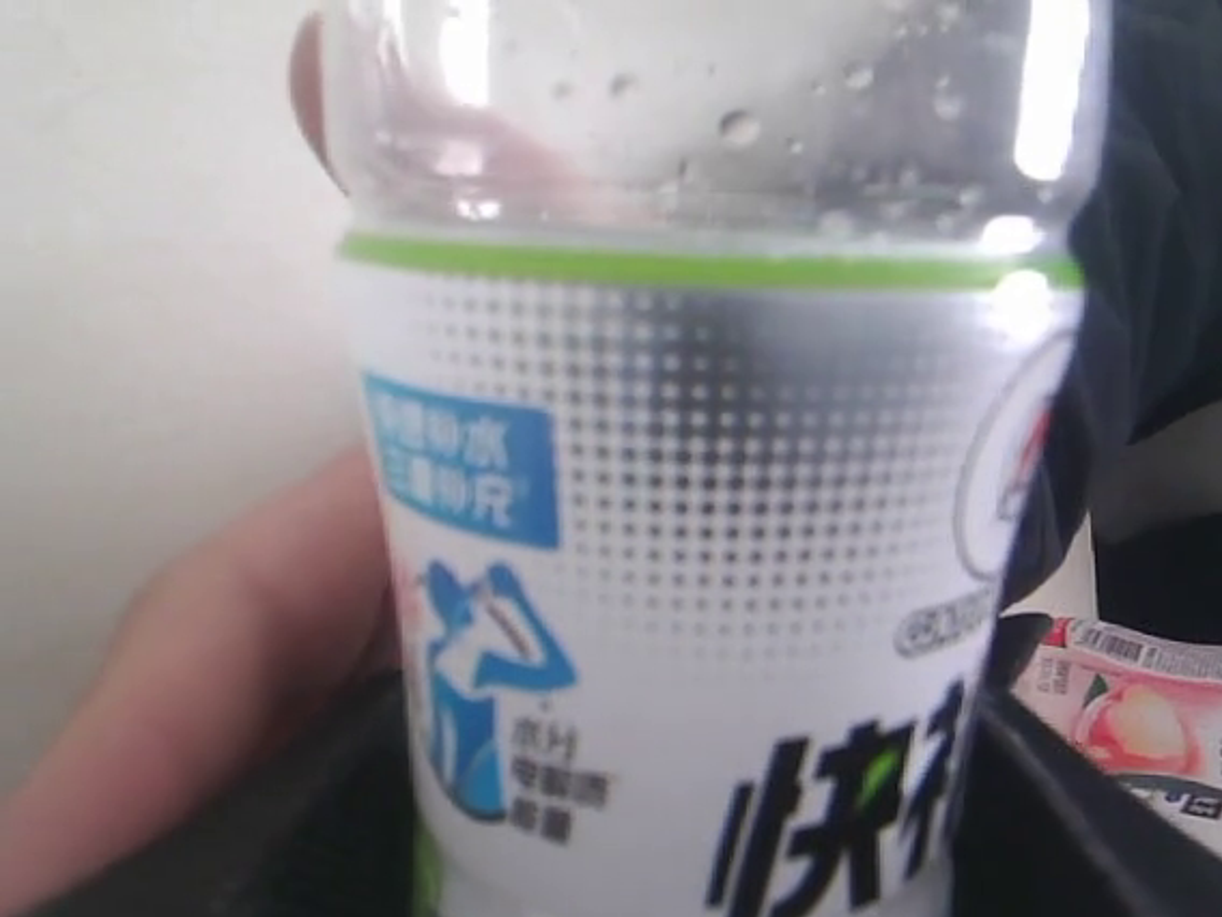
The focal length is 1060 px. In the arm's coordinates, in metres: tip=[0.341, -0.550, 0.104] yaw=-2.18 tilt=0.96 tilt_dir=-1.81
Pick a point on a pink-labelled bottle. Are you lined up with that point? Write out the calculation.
Pink-labelled bottle: pixel (1208, 722)
Going straight down, the gripper lands at: (153, 621)
Gap right in the image ≈ 0.360 m
Gap up in the image ≈ -0.083 m
Image right, in the arm's axes = (cos(yaw), sin(yaw)) = (cos(-2.18), sin(-2.18)) = (-0.572, -0.820)
Image up, in the arm's axes = (-sin(yaw), cos(yaw)) = (0.820, -0.572)
Move = gap right × image right + gap up × image up = 0.360 × (-0.572, -0.820) + (-0.083) × (0.820, -0.572) = (-0.274, -0.248) m
Goal = tip + move = (0.341, -0.550) + (-0.274, -0.248) = (0.067, -0.798) m
Distance to move = √((-0.274)² + (-0.248)²) = 0.370 m
Lined up (within 0.02 m)? 0.370 ≥ 0.02, so no
